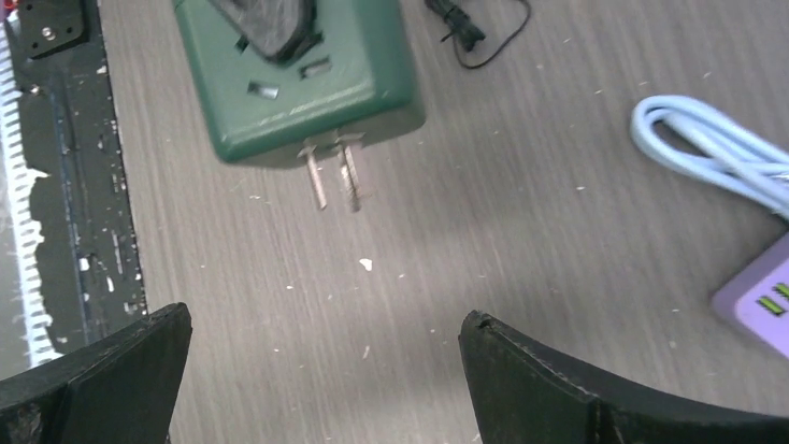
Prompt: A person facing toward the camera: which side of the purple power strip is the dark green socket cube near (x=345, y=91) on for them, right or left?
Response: right

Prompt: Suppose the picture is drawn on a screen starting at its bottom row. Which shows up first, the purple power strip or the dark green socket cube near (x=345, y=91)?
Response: the purple power strip

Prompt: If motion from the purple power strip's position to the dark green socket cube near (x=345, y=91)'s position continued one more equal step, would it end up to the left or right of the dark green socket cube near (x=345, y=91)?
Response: left

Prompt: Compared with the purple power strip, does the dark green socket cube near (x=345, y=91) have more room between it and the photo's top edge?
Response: no

